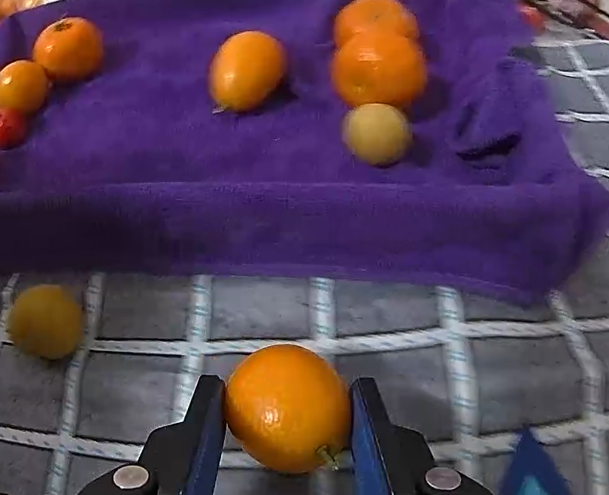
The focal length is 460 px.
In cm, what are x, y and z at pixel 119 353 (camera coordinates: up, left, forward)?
(-3.6, 6.3, 14.6)

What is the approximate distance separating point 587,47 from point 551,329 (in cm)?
20.5

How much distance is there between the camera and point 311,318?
15.1 cm

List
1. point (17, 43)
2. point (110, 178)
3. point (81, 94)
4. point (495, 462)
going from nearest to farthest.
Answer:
1. point (495, 462)
2. point (110, 178)
3. point (81, 94)
4. point (17, 43)

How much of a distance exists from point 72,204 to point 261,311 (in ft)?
0.243

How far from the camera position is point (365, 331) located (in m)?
0.145

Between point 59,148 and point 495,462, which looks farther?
point 59,148

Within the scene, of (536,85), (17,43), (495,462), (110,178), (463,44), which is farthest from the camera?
(17,43)

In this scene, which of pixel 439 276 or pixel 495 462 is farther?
pixel 439 276

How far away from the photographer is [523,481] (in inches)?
4.38

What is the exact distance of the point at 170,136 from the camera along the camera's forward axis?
0.205 m

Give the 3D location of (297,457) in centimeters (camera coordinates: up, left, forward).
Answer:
(-4.6, 0.1, 9.6)

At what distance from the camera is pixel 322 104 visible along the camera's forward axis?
204 mm

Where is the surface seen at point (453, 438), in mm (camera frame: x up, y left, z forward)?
(-55, -44, 121)

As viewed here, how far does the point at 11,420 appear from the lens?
13.1 cm

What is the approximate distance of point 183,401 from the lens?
13.5 cm

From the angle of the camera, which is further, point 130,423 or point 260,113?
point 260,113

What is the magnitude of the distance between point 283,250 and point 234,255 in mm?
17

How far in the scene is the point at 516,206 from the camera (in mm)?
129

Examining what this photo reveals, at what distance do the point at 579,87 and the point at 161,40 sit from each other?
253 mm

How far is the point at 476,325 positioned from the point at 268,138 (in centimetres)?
11.7

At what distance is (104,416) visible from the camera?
0.435 feet

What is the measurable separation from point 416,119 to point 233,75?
0.084 m
